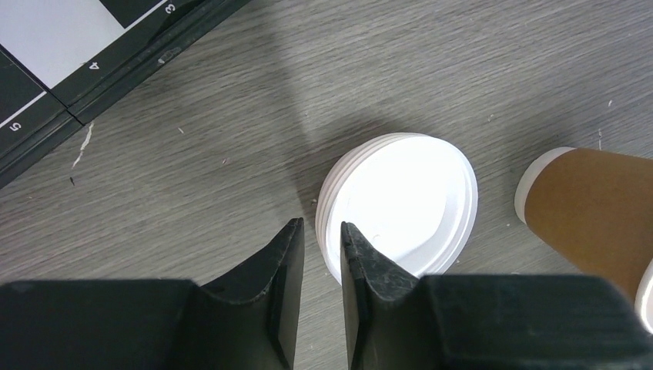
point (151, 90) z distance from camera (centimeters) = 15
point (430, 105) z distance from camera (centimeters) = 19
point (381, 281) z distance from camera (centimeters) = 8
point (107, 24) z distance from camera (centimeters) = 12
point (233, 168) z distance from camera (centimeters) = 17
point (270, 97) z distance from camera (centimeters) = 16
